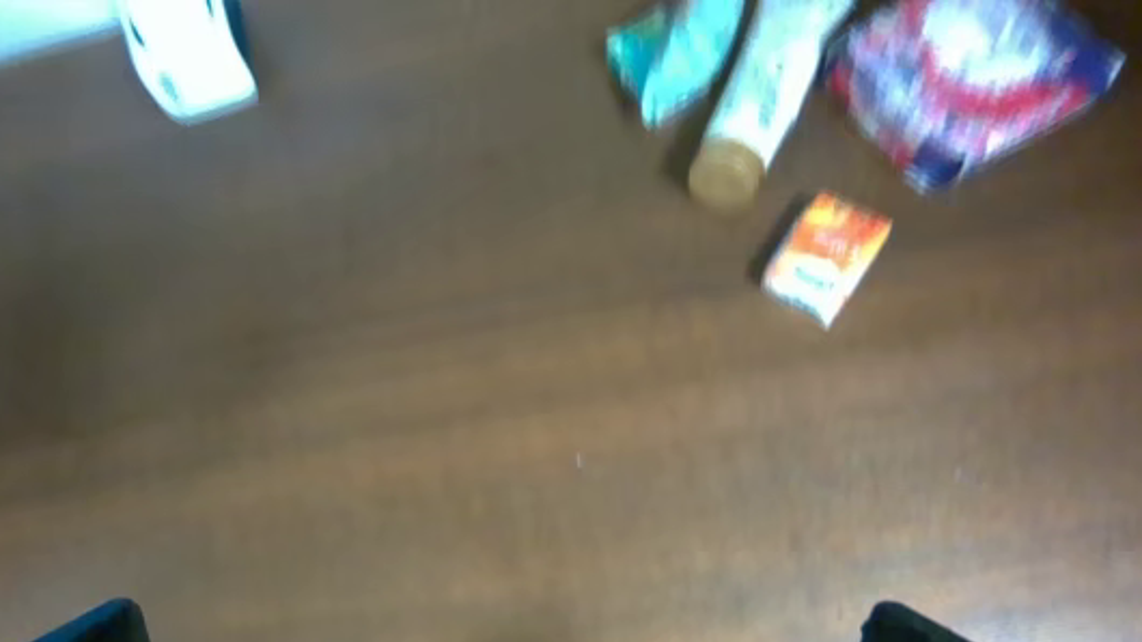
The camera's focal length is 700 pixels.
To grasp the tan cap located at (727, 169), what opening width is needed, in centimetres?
About 4.9 cm
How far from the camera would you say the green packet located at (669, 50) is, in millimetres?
About 504 mm
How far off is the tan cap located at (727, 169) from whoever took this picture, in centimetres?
About 48.9 cm
